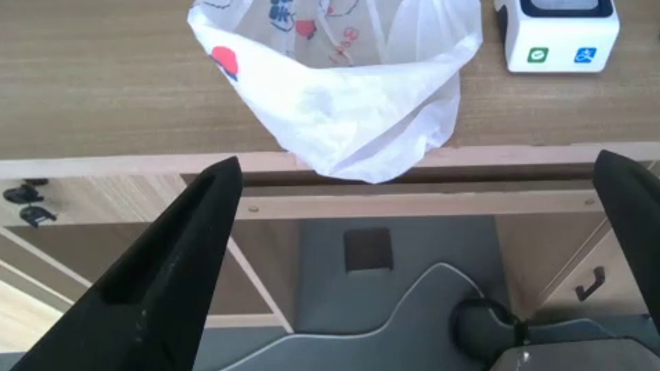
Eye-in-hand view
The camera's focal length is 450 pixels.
camera to the spot at pixel x=305, y=25 distance pls

0.492 m or so.

How far into the scene is the spot at pixel x=510, y=277, counting from the camera?

1.001 m from the camera.

Does the spot at pixel x=525, y=250 fall at a range of less than 2 m from the camera?

yes

The spot at pixel x=250, y=359 and the spot at pixel x=480, y=316: distance?

Best guess: 0.524 m.

